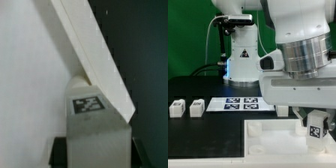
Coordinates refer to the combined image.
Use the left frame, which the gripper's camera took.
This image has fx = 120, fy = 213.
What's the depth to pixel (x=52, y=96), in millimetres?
144mm
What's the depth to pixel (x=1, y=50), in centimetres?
12.9cm
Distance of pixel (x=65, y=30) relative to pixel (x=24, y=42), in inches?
2.0in
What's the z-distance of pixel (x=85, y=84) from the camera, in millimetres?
132mm
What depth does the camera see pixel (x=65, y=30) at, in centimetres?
11.5cm
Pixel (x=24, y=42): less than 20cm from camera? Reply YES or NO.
YES
